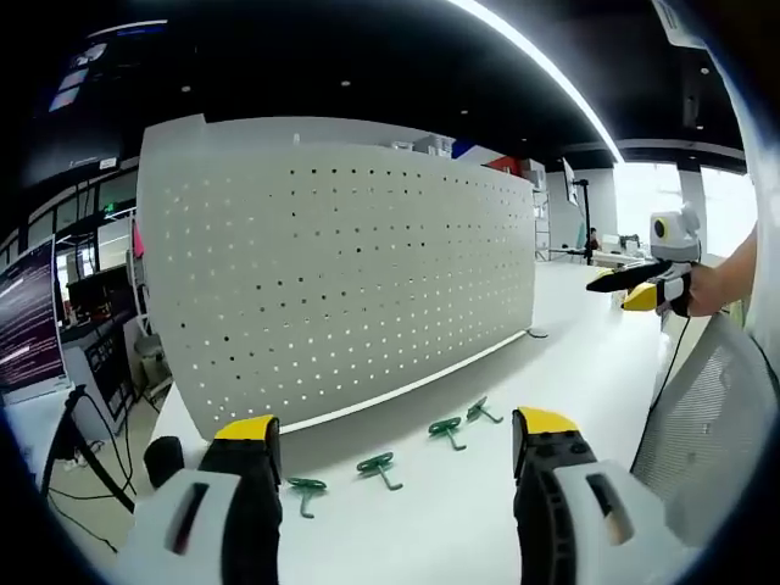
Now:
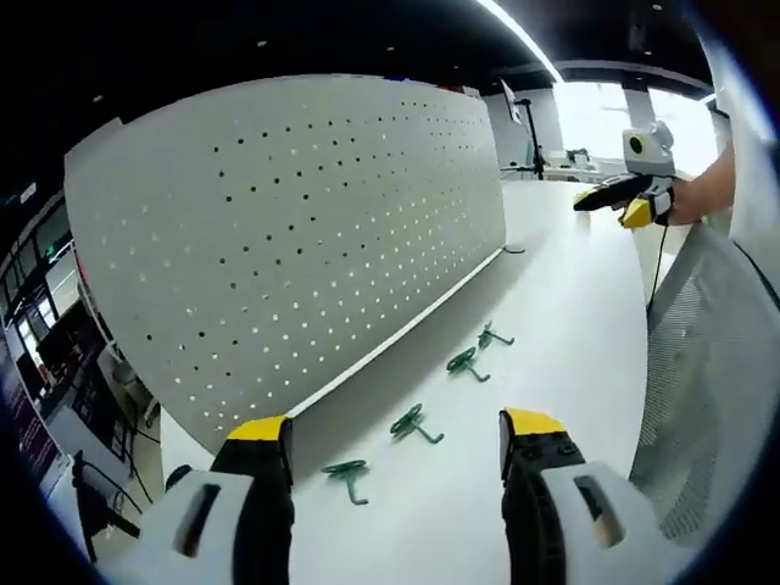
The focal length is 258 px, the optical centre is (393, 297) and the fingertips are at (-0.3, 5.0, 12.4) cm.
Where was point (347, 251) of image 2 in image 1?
[371, 306]
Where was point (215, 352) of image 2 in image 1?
[232, 356]
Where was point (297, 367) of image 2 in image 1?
[298, 392]
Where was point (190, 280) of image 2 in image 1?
[229, 293]
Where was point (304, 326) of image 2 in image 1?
[313, 360]
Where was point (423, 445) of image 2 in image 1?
[382, 488]
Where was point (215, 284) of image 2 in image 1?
[247, 303]
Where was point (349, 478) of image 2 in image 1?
[307, 495]
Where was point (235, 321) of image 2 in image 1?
[257, 337]
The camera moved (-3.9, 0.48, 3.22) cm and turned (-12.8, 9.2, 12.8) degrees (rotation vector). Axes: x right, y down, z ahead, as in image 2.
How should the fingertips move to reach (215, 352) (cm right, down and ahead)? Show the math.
Match in image 1: (232, 356)
Lens distortion: too large to triangulate
Estimated depth ≈ 20.4 cm
Right of the camera ≈ -17.5 cm
Down from the camera ≈ 5.4 cm
From the fingertips = (right, down, depth) − fingertips = (-17.5, 5.4, 20.4) − (-0.3, 5.0, 12.4) = (-17.2, 0.4, 8.0) cm
Between the fingers? no
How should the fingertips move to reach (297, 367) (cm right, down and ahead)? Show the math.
Match in image 1: (298, 392)
Lens distortion: small
With the camera's turn undone = (298, 392) rotated by (12.8, -9.2, -12.8) degrees = (274, 358)
Disparity in x = 274 − 297 = -23 px
Pixels from centre = 274 − 393 = -119 px
Depth = (focal length × move right − pixels from centre × move ahead) ÷ disparity = (258 × (-3.9) − (-119) × 3.22) ÷ (-23) = (-1006.2 − (-383.18)) ÷ (-23) = -623.02 ÷ (-23) = 27.1 cm
Right of the camera ≈ -10.8 cm
Down from the camera ≈ 7.9 cm
From the fingertips = (right, down, depth) − fingertips = (-10.8, 7.9, 27.1) − (-0.3, 5.0, 12.4) = (-10.5, 2.9, 14.7) cm
Between the fingers? no
